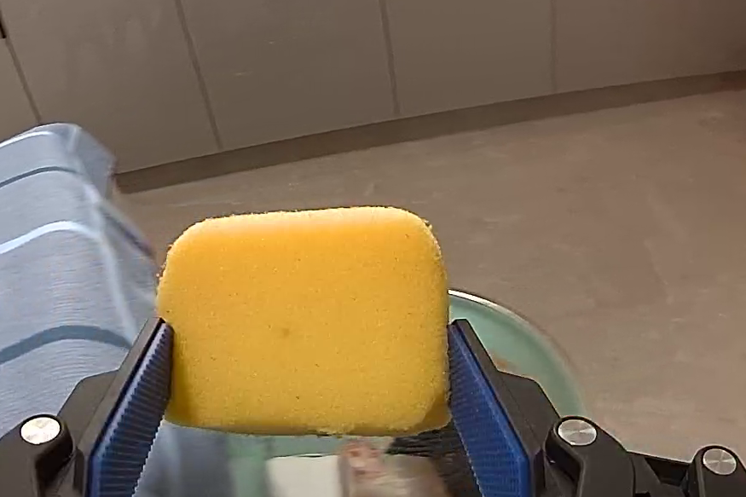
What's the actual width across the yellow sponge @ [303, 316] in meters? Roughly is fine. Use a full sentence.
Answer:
To fit around the yellow sponge @ [303, 316], the fingers should spread 0.06 metres.
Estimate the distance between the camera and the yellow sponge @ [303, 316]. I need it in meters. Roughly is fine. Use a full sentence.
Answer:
In camera coordinates, the yellow sponge @ [303, 316] has a depth of 0.12 metres.
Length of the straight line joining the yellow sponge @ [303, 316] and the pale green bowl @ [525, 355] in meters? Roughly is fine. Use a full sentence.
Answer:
A straight line from the yellow sponge @ [303, 316] to the pale green bowl @ [525, 355] would be 0.25 metres long.
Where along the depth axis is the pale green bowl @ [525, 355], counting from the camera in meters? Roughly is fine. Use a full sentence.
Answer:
The camera's distance to the pale green bowl @ [525, 355] comes out to 0.31 metres.
